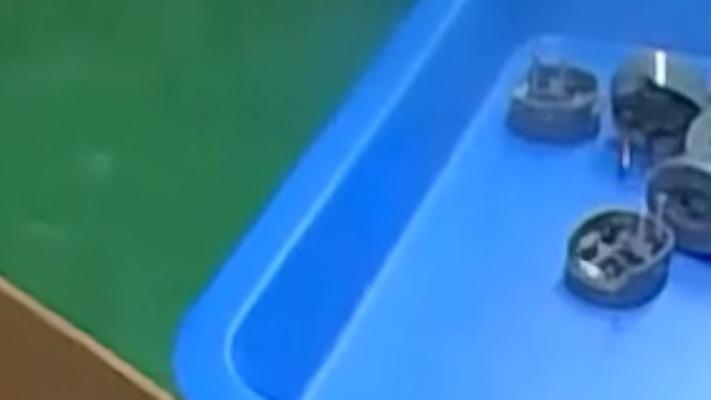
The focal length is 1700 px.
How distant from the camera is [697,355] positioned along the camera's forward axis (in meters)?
0.432

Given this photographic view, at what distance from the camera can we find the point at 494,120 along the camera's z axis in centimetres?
52.5

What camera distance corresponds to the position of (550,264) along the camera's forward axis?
17.89 inches

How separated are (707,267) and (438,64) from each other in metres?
0.125

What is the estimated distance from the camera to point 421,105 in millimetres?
534

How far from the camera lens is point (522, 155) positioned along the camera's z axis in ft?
1.662

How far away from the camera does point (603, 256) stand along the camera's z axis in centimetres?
44.8

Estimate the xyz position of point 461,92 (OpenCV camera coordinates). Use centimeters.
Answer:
(3.3, -3.4, 53.7)

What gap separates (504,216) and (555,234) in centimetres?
3.0

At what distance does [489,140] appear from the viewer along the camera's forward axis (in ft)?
1.705

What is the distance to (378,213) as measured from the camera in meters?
0.530

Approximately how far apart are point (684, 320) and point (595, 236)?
3.2 centimetres

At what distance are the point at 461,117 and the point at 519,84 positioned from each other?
0.022 m

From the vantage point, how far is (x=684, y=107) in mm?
496

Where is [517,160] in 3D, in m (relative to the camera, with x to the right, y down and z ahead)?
(0.048, -0.012, 0.506)

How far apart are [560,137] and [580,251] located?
0.067 metres

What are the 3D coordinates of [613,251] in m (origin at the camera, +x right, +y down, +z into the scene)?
(0.068, 0.014, 0.448)

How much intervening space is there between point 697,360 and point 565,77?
0.115 m
